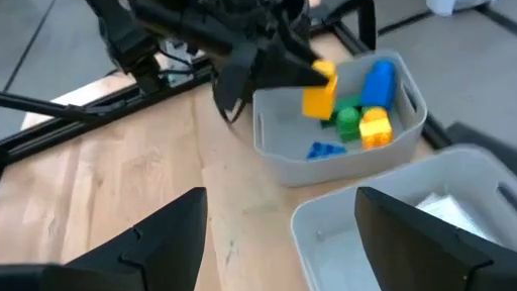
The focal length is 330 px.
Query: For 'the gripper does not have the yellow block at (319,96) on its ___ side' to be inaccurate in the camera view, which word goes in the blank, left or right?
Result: Right
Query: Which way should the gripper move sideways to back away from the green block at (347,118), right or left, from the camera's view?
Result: Left
